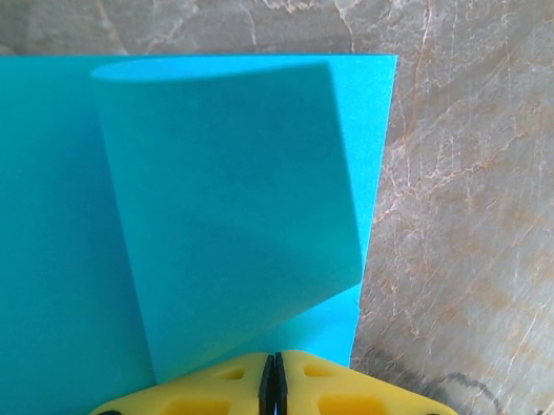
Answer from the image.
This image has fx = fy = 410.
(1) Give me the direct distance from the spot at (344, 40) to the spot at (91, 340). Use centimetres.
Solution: Best guess: 6.9 centimetres.
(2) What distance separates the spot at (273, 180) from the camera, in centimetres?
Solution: Maybe 7.5 centimetres.
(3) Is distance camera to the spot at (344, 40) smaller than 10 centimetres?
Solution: yes
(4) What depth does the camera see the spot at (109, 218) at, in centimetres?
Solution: Approximately 5.8 centimetres.
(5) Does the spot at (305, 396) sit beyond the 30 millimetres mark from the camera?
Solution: yes
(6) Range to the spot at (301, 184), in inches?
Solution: Maybe 3.1 inches.
